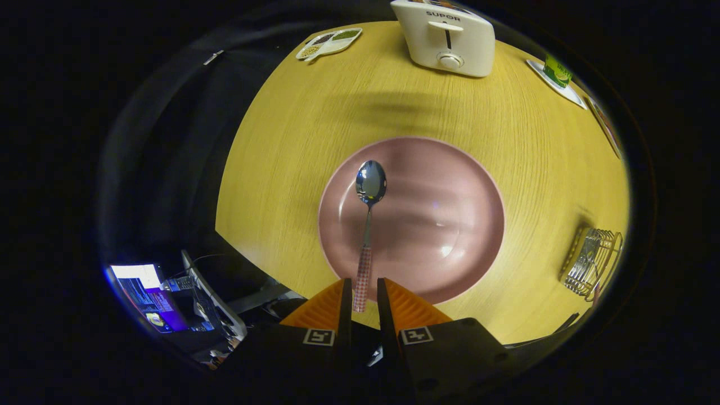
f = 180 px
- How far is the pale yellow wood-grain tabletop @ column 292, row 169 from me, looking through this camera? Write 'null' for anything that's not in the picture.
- 27.7cm.
